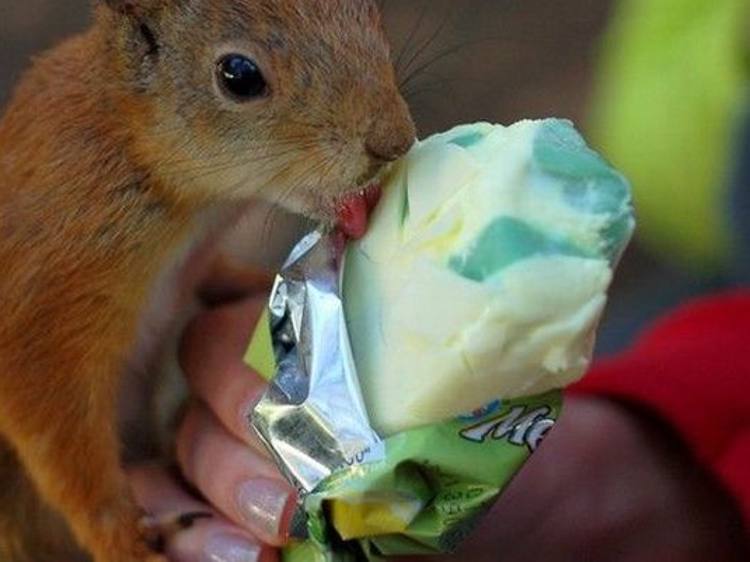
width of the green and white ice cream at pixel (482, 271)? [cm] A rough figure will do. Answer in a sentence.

Measured across, the green and white ice cream at pixel (482, 271) comes to 4 cm.

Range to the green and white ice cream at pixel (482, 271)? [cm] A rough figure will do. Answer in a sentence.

The scene depth at the green and white ice cream at pixel (482, 271) is 33 cm.

